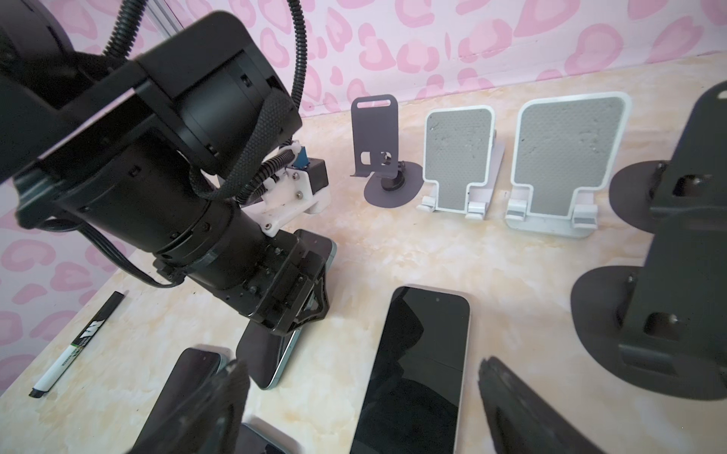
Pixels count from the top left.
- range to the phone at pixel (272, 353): 0.256 metres
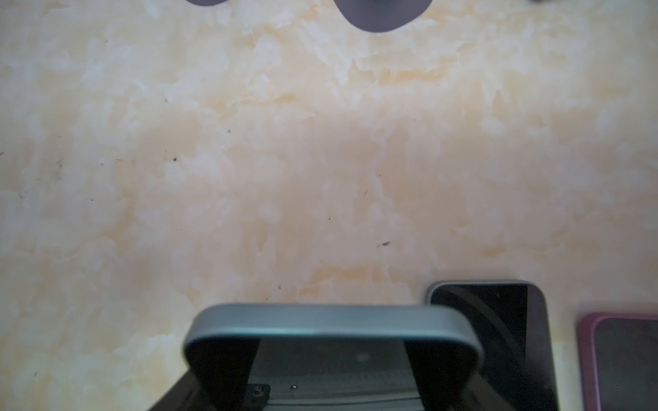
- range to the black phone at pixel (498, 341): 0.141 metres
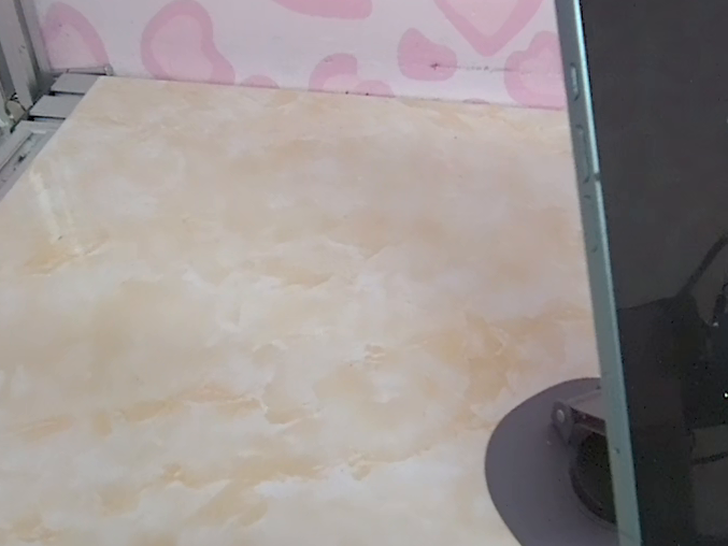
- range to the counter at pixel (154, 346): 0.283 metres
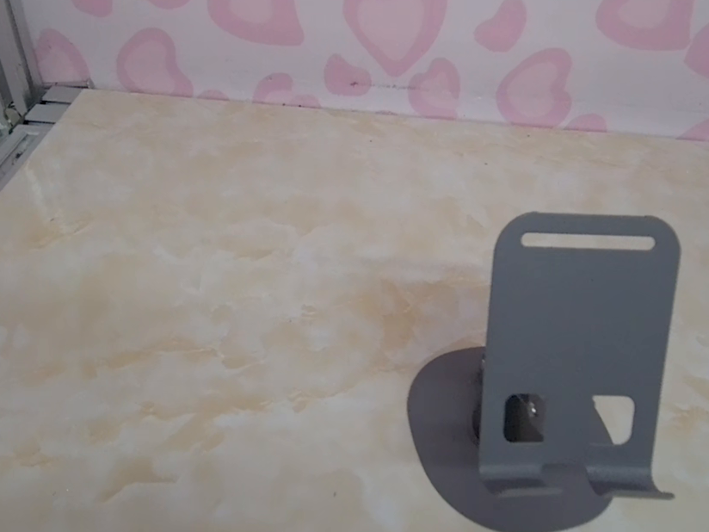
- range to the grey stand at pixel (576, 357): 0.182 metres
